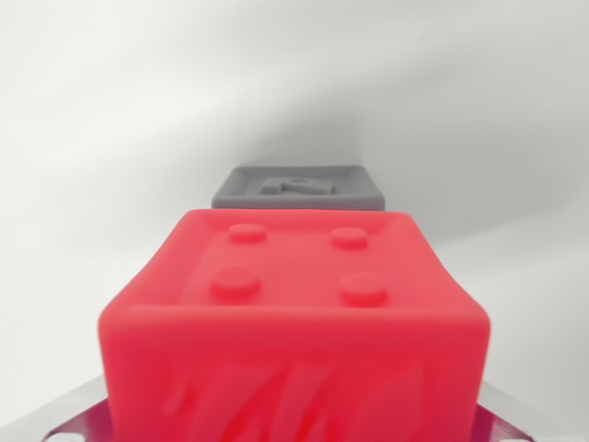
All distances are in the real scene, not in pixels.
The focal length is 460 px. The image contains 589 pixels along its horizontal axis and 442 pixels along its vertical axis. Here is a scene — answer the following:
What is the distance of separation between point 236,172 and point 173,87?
41 mm

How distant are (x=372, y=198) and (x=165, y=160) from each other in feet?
0.308

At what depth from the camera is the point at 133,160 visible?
191 mm

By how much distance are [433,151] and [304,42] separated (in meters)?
0.066

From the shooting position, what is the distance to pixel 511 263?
0.668 ft

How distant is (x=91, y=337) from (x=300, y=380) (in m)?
0.178

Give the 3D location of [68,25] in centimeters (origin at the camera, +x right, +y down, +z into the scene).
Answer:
(-8.7, -7.4, 17.5)

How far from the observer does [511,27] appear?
17.5 cm

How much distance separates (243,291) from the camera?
70 mm

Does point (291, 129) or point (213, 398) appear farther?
point (291, 129)

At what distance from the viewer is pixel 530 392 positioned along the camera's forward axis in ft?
0.733

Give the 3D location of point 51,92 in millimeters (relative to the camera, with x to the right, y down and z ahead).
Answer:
(-98, -51, 183)

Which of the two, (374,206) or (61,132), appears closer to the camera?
(374,206)

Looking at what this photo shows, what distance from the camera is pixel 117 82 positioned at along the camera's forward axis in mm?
182

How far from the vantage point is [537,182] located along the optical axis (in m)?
0.193

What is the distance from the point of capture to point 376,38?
0.578ft

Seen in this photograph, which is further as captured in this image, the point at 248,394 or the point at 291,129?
the point at 291,129

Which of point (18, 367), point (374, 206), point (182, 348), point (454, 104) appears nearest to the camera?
point (182, 348)

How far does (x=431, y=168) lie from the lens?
19.1cm

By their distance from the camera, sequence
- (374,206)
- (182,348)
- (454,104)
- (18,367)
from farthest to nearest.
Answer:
(18,367) → (454,104) → (374,206) → (182,348)

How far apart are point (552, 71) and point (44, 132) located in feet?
0.656

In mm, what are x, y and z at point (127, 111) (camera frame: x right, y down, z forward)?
(-69, -44, 185)

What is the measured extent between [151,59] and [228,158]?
0.047 metres
